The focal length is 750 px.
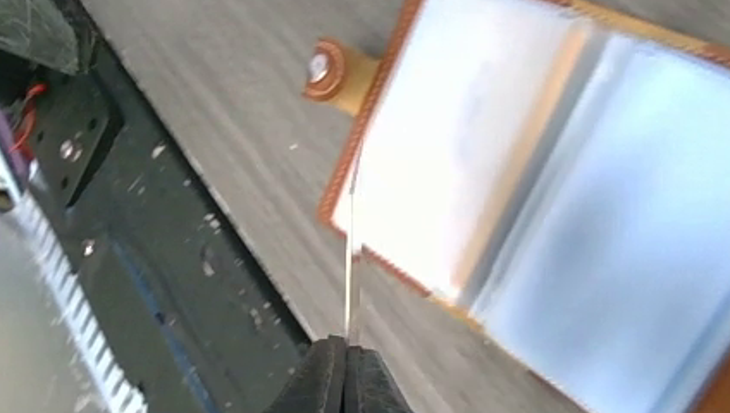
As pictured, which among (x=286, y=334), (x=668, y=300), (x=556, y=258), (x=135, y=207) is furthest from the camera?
(x=135, y=207)

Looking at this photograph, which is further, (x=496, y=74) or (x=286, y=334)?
(x=286, y=334)

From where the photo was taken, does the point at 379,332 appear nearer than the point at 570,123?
No

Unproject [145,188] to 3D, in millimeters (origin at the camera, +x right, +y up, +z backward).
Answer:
(-109, 8, -369)

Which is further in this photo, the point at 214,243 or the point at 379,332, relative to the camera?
the point at 214,243

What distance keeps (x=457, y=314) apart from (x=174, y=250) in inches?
6.49

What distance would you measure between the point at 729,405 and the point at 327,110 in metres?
0.17

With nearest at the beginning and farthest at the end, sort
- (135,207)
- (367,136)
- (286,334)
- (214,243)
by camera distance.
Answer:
(367,136)
(286,334)
(214,243)
(135,207)

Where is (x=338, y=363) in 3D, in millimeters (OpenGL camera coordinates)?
(-5, -27, -124)

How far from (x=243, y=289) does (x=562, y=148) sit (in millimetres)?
157

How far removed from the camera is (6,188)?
1.532ft

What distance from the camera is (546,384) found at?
224 millimetres

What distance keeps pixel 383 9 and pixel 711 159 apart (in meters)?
0.13

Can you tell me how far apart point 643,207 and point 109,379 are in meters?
0.29

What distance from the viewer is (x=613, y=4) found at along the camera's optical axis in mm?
220

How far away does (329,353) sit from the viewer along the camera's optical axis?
0.429 feet

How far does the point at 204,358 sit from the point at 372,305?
0.10 metres

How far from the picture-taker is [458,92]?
24.1cm

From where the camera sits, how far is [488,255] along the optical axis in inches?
9.03

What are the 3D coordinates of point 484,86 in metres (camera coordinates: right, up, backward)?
(0.037, 0.036, -0.235)

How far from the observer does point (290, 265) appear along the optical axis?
0.986ft

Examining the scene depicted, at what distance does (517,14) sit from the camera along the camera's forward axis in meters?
0.23

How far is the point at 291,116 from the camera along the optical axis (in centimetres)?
30.5
